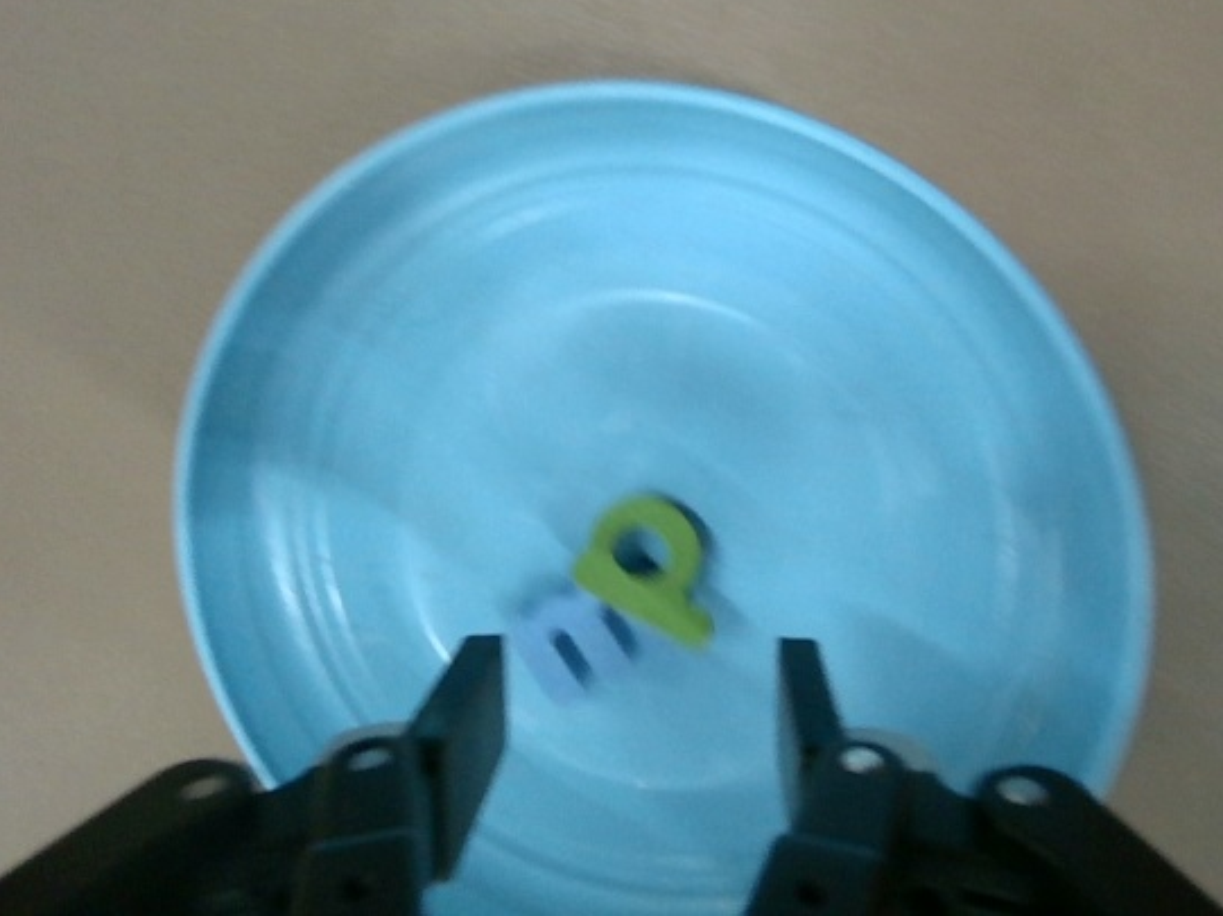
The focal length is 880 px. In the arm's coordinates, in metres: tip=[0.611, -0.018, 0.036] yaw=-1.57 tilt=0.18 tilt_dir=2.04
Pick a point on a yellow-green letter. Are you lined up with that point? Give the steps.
Yellow-green letter: pixel (647, 568)
Where the gripper would land: (671, 630)
Offset right in the image ≈ -0.005 m
Offset up in the image ≈ 0.016 m
Image right, in the arm's axes = (cos(yaw), sin(yaw)) = (cos(-1.57), sin(-1.57)) = (0.001, -1.000)
Image up, in the arm's axes = (-sin(yaw), cos(yaw)) = (1.000, 0.001)
Move = offset right × image right + offset up × image up = -0.005 × (0.001, -1.000) + 0.016 × (1.000, 0.001) = (0.016, 0.005) m
Goal = tip + move = (0.611, -0.018) + (0.016, 0.005) = (0.627, -0.013) m
Length of the move = √(0.016² + 0.005²) = 0.017 m
Lined up (within 0.02 m)? 0.017 < 0.02, so yes
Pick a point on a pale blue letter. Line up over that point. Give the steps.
Pale blue letter: pixel (566, 647)
Where the gripper would land: (671, 630)
Offset right in the image ≈ -0.025 m
Offset up in the image ≈ -0.006 m
Image right, in the arm's axes = (cos(yaw), sin(yaw)) = (cos(-1.57), sin(-1.57)) = (0.001, -1.000)
Image up, in the arm's axes = (-sin(yaw), cos(yaw)) = (1.000, 0.001)
Move = offset right × image right + offset up × image up = -0.025 × (0.001, -1.000) + (-0.006) × (1.000, 0.001) = (-0.006, 0.025) m
Goal = tip + move = (0.611, -0.018) + (-0.006, 0.025) = (0.605, 0.007) m
Length of the move = √((-0.006)² + 0.025²) = 0.026 m
Lined up already (within 0.02 m)? 0.026 ≥ 0.02, so no
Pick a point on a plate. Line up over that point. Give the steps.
Plate: pixel (869, 376)
Where the gripper would land: (671, 630)
Offset right in the image ≈ 0.043 m
Offset up in the image ≈ 0.060 m
Image right, in the arm's axes = (cos(yaw), sin(yaw)) = (cos(-1.57), sin(-1.57)) = (0.001, -1.000)
Image up, in the arm's axes = (-sin(yaw), cos(yaw)) = (1.000, 0.001)
Move = offset right × image right + offset up × image up = 0.043 × (0.001, -1.000) + 0.060 × (1.000, 0.001) = (0.060, -0.043) m
Goal = tip + move = (0.611, -0.018) + (0.060, -0.043) = (0.671, -0.061) m
Length of the move = √(0.060² + (-0.043)²) = 0.074 m
Lined up already (within 0.02 m)? 0.074 ≥ 0.02, so no
